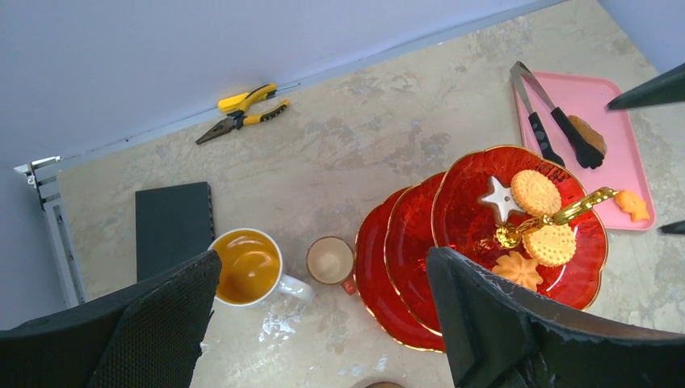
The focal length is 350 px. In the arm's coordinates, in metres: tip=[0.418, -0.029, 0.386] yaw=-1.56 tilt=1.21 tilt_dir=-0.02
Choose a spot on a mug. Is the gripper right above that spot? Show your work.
Mug: at (253, 276)
Spot straight below the gripper: (317, 312)
Offset right in the image ≈ -0.086 m
Offset up in the image ≈ 0.040 m
Image right, in the arm's axes = (cos(yaw), sin(yaw)) = (cos(-1.56), sin(-1.56)) = (0.011, -1.000)
Image up, in the arm's axes = (-sin(yaw), cos(yaw)) = (1.000, 0.011)
Move = offset right · image right + offset up · image up = -0.086 · (0.011, -1.000) + 0.040 · (1.000, 0.011) = (0.039, 0.086) m
Target = tip + move = (0.418, -0.029) + (0.039, 0.086) = (0.457, 0.057) m
Length of the move = √(0.039² + 0.086²) = 0.094 m
Lined up (within 0.02 m)? 0.094 ≥ 0.02, so no
